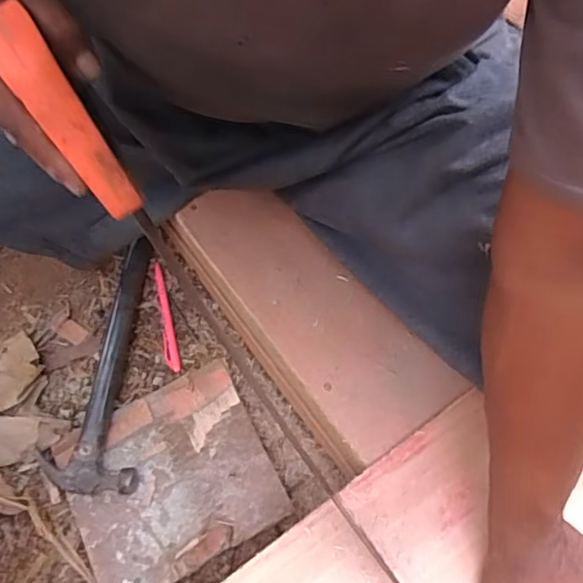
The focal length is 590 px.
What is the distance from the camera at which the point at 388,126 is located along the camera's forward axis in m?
0.420

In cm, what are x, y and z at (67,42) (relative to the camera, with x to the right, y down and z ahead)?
(-11.9, -13.2, 30.9)

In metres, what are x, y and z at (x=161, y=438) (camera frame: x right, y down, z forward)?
(-0.136, 0.153, 0.615)

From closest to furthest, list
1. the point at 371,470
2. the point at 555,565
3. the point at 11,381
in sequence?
the point at 555,565 → the point at 371,470 → the point at 11,381

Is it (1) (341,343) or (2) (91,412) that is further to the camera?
(2) (91,412)

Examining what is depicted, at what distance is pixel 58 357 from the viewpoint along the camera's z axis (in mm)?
657

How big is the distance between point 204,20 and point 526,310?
22.5 centimetres

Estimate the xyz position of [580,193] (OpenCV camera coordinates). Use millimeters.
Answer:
(119, -40, 246)

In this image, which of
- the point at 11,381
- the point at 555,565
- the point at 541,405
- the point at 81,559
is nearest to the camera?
the point at 541,405

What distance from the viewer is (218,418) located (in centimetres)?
62.6

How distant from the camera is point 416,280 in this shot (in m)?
0.457

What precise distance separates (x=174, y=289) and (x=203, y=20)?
433 mm

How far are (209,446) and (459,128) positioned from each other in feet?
1.300

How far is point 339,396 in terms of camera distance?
514mm

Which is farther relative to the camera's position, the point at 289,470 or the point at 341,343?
the point at 289,470

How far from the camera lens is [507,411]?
0.354 metres

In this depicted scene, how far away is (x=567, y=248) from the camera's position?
0.290 meters

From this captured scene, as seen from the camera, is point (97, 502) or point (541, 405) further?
point (97, 502)

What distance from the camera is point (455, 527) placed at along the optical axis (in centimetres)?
46.8

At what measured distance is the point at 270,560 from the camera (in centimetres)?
45.9

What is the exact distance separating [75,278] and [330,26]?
506 mm

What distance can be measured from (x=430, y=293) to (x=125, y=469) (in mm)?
351

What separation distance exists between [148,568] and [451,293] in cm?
38.4
